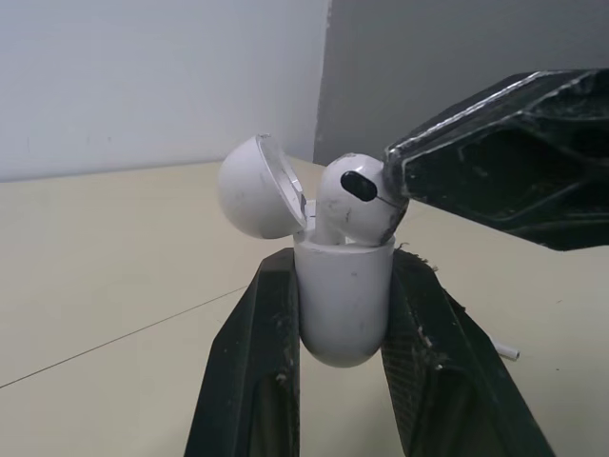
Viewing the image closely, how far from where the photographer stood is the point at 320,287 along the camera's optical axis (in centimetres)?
7.2

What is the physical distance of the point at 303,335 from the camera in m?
0.079

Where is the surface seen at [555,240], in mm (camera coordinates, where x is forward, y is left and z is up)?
(64, -43, -2)

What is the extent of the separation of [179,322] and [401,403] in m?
0.212

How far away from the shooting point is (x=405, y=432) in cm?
6.8

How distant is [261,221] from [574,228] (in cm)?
5.6

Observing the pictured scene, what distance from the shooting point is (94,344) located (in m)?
0.223

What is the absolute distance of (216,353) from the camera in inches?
2.45

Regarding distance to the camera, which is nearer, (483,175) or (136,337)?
(483,175)

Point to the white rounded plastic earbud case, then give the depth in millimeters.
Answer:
(343, 315), 72 millimeters

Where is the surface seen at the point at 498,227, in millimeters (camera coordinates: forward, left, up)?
(64, -33, 0)

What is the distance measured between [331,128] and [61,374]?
0.772 metres

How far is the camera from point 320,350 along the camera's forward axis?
0.076m

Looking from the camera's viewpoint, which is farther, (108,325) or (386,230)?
(108,325)

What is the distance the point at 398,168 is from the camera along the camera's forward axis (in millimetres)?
61

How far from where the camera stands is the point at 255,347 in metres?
0.061

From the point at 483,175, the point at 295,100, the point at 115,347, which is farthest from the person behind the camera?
the point at 295,100
